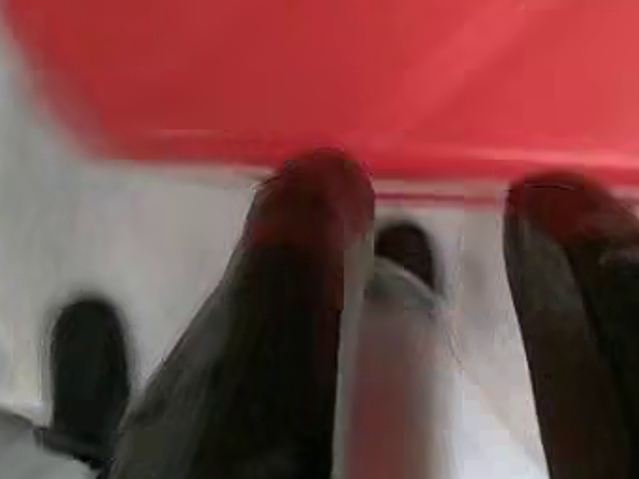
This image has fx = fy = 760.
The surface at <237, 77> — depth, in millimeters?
200 mm
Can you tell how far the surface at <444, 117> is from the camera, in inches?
7.6 in
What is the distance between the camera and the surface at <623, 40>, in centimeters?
18.2 cm
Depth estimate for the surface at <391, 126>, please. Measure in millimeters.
195 mm
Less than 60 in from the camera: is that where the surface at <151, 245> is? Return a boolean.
true
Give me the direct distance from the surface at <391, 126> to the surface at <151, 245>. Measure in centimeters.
50.6 cm
